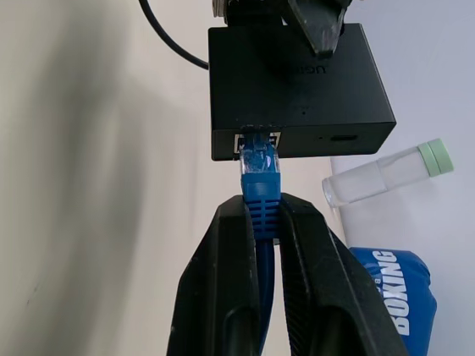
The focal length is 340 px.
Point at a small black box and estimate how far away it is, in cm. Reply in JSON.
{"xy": [323, 107], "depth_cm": 11.1}
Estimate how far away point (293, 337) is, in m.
0.07
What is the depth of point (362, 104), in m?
0.11
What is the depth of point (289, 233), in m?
0.08
